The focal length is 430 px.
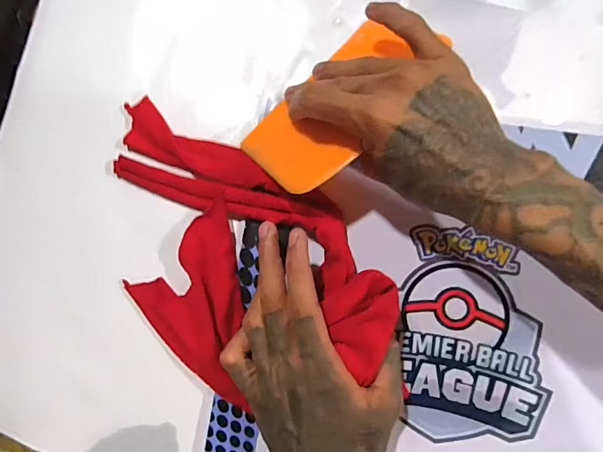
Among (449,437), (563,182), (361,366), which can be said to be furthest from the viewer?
(449,437)

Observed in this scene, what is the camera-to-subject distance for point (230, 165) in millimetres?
333

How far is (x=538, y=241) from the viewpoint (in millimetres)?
238

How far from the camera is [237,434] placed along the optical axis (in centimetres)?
32.1

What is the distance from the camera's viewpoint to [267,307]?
11.48 inches

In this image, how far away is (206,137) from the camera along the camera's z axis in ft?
1.12

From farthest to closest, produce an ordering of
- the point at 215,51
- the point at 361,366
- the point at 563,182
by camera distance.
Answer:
the point at 215,51
the point at 361,366
the point at 563,182

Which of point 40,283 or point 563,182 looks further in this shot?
point 40,283

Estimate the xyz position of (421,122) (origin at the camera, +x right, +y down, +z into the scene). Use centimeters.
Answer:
(6.7, -5.9, 24.8)

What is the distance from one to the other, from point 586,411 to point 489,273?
11.1cm

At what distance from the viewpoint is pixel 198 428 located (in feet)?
1.07

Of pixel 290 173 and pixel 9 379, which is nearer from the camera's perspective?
pixel 290 173

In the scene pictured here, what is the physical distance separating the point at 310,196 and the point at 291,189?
1.29 inches

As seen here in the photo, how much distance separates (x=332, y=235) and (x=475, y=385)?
0.15m

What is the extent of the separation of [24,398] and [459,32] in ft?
1.49

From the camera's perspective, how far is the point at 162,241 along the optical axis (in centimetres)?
33.5

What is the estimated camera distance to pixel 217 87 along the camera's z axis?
1.135ft

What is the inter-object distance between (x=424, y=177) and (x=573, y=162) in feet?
0.44

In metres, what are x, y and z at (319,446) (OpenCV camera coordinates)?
(0.011, 0.139, 0.270)

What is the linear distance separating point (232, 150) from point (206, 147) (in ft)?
0.07

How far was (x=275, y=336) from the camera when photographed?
285 millimetres

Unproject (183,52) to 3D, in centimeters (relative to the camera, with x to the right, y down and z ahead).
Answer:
(-9.7, -14.4, 34.5)

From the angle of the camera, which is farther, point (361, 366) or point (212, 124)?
point (212, 124)
